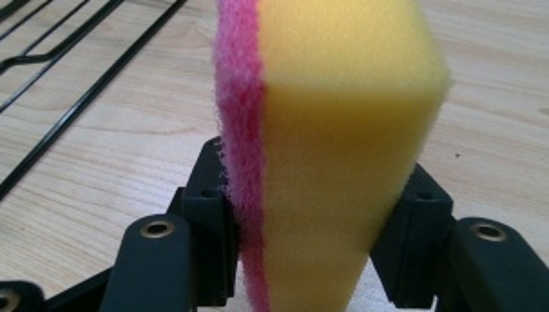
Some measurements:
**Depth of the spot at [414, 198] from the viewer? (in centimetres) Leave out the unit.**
7.4

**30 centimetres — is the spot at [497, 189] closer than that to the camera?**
yes

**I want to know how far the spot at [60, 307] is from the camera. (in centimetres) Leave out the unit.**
6.3

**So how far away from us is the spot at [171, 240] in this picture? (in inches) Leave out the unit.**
2.7

